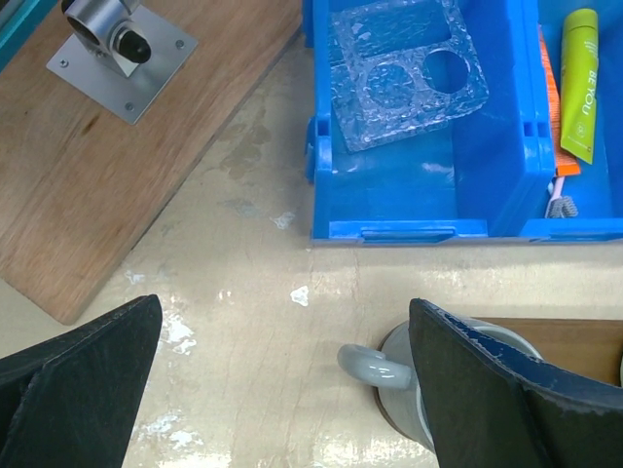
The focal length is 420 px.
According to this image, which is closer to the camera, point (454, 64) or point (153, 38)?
point (454, 64)

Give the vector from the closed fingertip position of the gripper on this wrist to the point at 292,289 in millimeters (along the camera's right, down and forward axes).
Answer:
(-7, 24, 226)

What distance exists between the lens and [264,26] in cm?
39.8

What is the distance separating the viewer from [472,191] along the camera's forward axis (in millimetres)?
360

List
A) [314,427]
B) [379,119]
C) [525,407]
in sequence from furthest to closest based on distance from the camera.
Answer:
[314,427] > [379,119] > [525,407]

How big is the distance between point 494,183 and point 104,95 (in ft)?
1.124

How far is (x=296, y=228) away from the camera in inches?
15.07

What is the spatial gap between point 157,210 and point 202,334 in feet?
0.381

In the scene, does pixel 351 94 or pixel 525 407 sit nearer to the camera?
pixel 525 407

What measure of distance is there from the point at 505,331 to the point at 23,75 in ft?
1.481

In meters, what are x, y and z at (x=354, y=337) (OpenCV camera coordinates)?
(0.038, 0.091, 0.371)

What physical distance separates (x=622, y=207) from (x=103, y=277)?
47.2cm

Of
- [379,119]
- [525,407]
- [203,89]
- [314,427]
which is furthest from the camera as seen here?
[203,89]

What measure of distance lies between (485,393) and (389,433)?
0.309 m

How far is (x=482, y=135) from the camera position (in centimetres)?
34.2

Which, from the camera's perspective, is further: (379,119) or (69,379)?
(379,119)

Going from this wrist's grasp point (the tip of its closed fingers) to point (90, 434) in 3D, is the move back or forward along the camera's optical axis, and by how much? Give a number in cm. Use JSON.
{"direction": "back", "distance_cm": 5.1}

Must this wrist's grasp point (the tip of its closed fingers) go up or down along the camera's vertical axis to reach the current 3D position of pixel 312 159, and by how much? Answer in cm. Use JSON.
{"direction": "up", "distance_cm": 7.9}

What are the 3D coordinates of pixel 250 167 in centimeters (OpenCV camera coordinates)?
(-5.7, -6.2, 38.9)

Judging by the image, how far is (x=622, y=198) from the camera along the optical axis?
0.391 meters

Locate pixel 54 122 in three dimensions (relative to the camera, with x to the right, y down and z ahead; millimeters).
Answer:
(-231, -100, 370)

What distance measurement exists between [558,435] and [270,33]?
40.8 cm

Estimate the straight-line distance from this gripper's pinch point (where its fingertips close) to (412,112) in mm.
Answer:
227

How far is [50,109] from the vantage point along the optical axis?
0.372 m

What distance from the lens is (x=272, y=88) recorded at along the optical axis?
0.403m

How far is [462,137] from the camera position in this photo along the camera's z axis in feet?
1.241

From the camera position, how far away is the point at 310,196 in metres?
0.388
